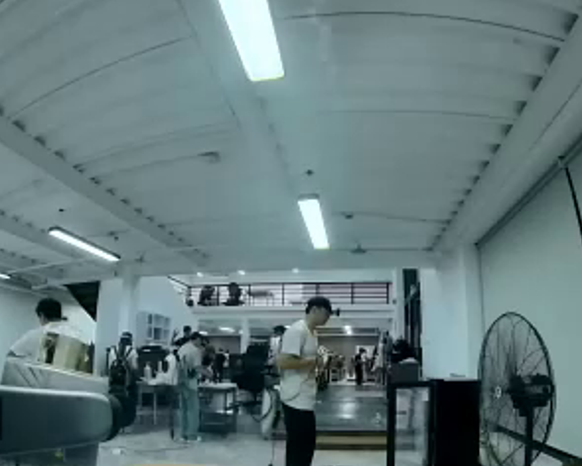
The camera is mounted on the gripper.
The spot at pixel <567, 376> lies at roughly 1.39m from the camera.
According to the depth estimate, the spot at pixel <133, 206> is 3.59m from the camera.
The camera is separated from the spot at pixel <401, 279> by 5.01m.
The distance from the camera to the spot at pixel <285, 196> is 3.11m.
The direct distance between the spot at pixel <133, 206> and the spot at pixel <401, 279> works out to 4.24m.
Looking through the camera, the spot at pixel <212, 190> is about 3.27m away.
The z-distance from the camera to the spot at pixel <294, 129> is 2.41m.
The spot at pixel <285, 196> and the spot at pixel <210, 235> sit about 1.75m from each other.
